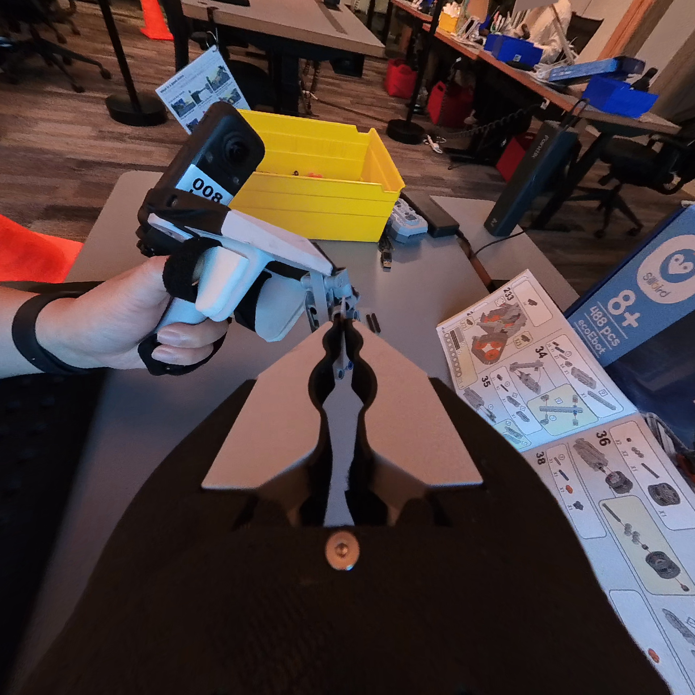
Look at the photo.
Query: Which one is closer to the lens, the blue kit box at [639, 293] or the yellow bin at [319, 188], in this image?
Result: The closer one is the blue kit box.
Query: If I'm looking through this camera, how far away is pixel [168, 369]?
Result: 20.3 cm from the camera.
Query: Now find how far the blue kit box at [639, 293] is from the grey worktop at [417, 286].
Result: Roughly 26.0 cm in a straight line.
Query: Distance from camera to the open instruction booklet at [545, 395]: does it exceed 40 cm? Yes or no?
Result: No
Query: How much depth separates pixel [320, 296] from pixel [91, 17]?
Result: My estimate is 319.3 cm.
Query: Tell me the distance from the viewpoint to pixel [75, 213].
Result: Its depth is about 144.1 cm.
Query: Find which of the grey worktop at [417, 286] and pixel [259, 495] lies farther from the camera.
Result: It's the grey worktop at [417, 286].
